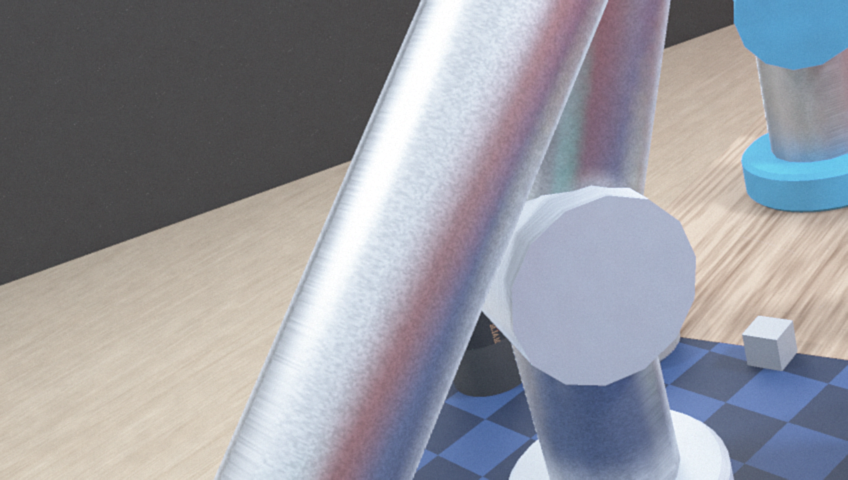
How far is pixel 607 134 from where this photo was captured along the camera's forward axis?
1.609 ft

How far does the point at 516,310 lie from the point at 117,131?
3867 mm

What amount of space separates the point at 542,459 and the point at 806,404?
0.171m

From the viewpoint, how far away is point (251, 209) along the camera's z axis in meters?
4.203

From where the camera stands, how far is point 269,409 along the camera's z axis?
1.341 ft

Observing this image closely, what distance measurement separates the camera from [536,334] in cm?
49.5

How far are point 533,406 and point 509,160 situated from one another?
0.188 metres

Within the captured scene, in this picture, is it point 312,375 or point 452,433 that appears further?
point 452,433

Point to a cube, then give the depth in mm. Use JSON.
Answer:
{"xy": [770, 343], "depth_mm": 690}

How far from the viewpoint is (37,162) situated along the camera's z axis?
4092mm

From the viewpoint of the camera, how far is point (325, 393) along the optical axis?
1.313 ft

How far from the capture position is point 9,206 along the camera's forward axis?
13.517ft

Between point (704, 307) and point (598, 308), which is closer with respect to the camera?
point (598, 308)

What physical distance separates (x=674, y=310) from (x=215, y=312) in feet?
9.856

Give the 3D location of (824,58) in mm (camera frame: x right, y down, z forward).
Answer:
(308, -140, 825)

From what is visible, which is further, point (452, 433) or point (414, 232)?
point (452, 433)

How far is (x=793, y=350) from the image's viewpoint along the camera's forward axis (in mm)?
705

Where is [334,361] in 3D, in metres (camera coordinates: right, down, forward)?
(-0.034, 0.046, 0.402)
